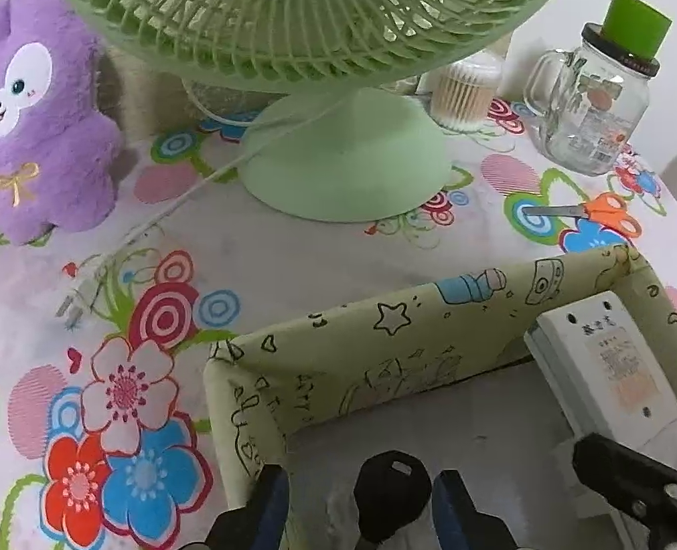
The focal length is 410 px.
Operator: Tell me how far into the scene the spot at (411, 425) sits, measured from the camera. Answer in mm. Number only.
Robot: 199
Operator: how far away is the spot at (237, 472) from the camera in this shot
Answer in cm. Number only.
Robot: 11
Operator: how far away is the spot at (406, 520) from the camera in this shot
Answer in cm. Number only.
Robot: 14
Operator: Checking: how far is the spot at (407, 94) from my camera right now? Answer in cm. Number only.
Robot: 40
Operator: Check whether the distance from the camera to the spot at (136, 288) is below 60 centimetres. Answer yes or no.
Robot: Yes.
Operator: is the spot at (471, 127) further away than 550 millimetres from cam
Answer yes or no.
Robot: No.
